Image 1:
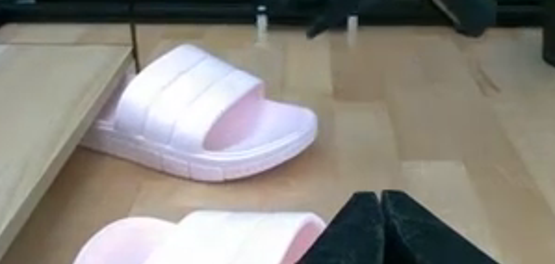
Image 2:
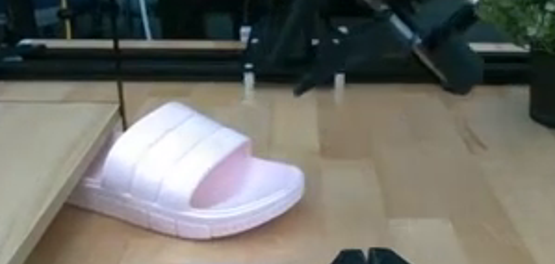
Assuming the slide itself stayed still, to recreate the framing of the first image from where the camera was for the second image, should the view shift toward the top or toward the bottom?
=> toward the bottom
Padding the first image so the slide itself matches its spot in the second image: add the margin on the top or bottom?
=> top
